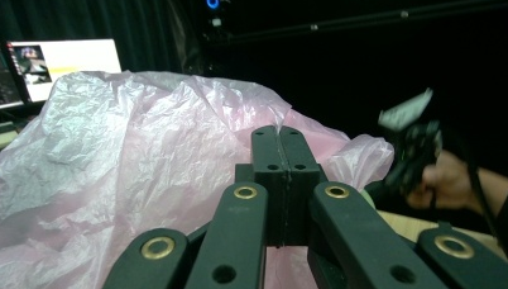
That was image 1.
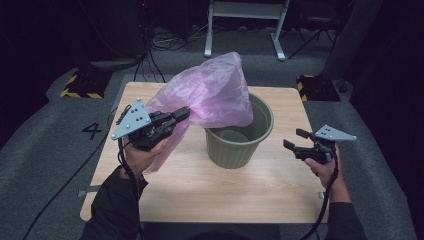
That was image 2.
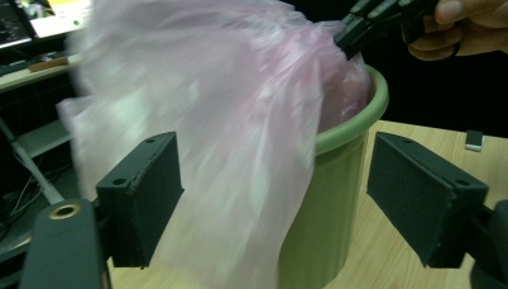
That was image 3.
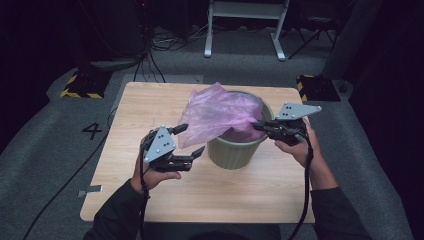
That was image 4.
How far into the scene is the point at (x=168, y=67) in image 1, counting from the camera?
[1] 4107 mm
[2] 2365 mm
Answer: [2] 2365 mm
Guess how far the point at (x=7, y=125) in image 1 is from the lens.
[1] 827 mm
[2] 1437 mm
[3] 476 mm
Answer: [2] 1437 mm
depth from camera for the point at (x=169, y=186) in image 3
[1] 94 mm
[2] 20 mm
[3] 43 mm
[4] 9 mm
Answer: [1] 94 mm
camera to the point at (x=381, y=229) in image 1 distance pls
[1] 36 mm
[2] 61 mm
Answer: [2] 61 mm
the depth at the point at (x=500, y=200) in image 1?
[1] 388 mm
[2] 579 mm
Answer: [1] 388 mm
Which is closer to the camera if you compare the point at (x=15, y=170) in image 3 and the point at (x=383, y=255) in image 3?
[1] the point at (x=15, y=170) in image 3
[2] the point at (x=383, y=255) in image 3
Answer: [2] the point at (x=383, y=255) in image 3
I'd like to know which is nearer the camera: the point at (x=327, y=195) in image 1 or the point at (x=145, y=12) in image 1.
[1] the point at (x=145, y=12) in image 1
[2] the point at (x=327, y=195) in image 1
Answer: [2] the point at (x=327, y=195) in image 1
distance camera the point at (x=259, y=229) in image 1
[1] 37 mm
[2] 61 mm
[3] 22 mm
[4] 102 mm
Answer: [2] 61 mm
